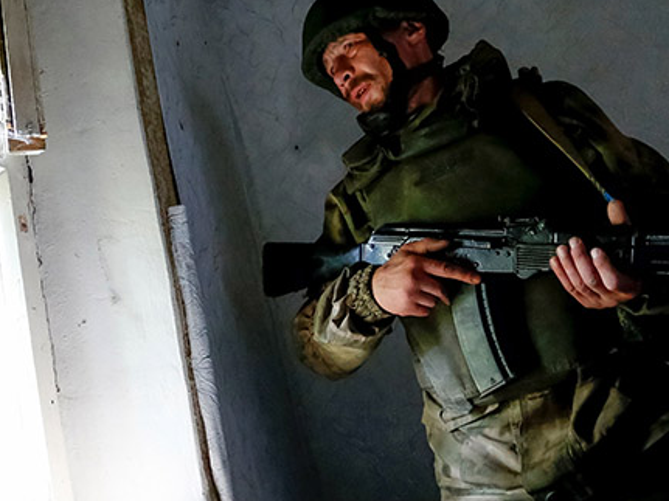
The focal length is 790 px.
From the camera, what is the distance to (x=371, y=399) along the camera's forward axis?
83.3 inches

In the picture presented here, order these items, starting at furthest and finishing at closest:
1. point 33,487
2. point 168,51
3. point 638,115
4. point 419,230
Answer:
point 638,115, point 168,51, point 419,230, point 33,487

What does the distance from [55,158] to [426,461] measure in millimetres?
1201

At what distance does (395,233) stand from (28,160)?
0.72 meters

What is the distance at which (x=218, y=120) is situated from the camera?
6.94 ft

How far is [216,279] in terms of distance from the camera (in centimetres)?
168

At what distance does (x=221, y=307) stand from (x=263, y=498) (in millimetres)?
393

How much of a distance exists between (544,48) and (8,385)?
65.5 inches

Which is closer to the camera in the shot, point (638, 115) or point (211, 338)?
point (211, 338)

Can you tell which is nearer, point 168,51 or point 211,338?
point 211,338

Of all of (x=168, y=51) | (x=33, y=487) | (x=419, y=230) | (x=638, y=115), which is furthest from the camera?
(x=638, y=115)

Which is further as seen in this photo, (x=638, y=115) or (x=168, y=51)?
(x=638, y=115)

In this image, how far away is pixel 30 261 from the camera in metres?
1.41

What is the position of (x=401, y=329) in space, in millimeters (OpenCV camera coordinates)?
(170, 208, 2112)

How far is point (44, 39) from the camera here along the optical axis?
1582 mm

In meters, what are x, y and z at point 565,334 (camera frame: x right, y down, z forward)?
(0.40, 0.15, 1.43)

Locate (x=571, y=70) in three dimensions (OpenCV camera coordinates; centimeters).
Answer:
(64, -49, 223)

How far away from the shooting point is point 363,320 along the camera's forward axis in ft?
5.03

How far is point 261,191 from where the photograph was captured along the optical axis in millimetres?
2260

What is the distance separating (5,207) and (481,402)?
0.93 meters

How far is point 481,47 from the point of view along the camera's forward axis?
1578 mm

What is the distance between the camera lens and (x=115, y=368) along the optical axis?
4.56 ft

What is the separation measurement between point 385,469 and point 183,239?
945 mm
